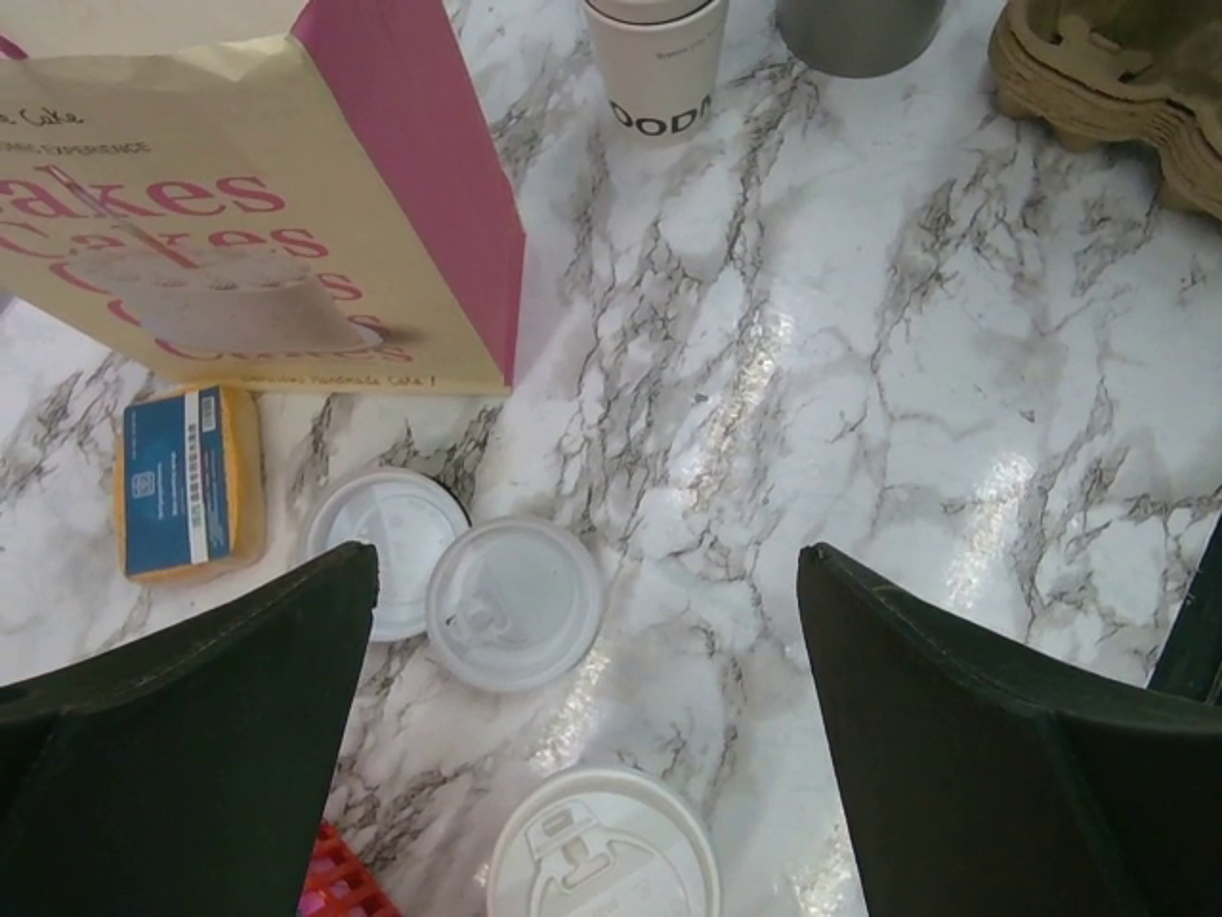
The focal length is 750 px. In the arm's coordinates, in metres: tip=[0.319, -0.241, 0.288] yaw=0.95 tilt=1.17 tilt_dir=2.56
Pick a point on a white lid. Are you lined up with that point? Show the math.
White lid: pixel (600, 841)
Going straight down, the gripper lands at: (654, 644)
Offset right in the image: about -0.015 m
Offset up in the image: about -0.078 m
Image right, in the arm's axes = (cos(yaw), sin(yaw)) = (cos(0.95), sin(0.95)) = (0.582, 0.813)
Image up, in the arm's axes = (-sin(yaw), cos(yaw)) = (-0.813, 0.582)
Move = offset right * image right + offset up * image up = -0.015 * (0.582, 0.813) + (-0.078) * (-0.813, 0.582) = (0.055, -0.058) m
Goal = tip + move = (0.319, -0.241) + (0.055, -0.058) = (0.374, -0.299) m
Distance to move = sqrt(0.055^2 + (-0.058)^2) = 0.080 m
Lined up (within 0.02 m)? 0.080 >= 0.02, so no
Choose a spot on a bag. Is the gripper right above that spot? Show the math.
Bag: pixel (281, 211)
Going straight down, the gripper lands at: (654, 644)
Offset right in the image: about -0.119 m
Offset up in the image: about 0.137 m
Image right, in the arm's axes = (cos(yaw), sin(yaw)) = (cos(0.95), sin(0.95)) = (0.582, 0.813)
Image up, in the arm's axes = (-sin(yaw), cos(yaw)) = (-0.813, 0.582)
Move = offset right * image right + offset up * image up = -0.119 * (0.582, 0.813) + 0.137 * (-0.813, 0.582) = (-0.181, -0.017) m
Goal = tip + move = (0.319, -0.241) + (-0.181, -0.017) = (0.138, -0.258) m
Distance to move = sqrt((-0.181)^2 + (-0.017)^2) = 0.182 m
Lined up (within 0.02 m)? 0.182 >= 0.02, so no
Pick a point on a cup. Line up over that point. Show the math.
Cup: pixel (655, 46)
Going straight down, the gripper lands at: (654, 644)
Offset right in the image: about 0.012 m
Offset up in the image: about 0.294 m
Image right, in the arm's axes = (cos(yaw), sin(yaw)) = (cos(0.95), sin(0.95)) = (0.582, 0.813)
Image up, in the arm's axes = (-sin(yaw), cos(yaw)) = (-0.813, 0.582)
Move = offset right * image right + offset up * image up = 0.012 * (0.582, 0.813) + 0.294 * (-0.813, 0.582) = (-0.232, 0.181) m
Goal = tip + move = (0.319, -0.241) + (-0.232, 0.181) = (0.087, -0.060) m
Distance to move = sqrt((-0.232)^2 + 0.181^2) = 0.294 m
Lined up before the move (within 0.02 m)? 0.294 >= 0.02, so no
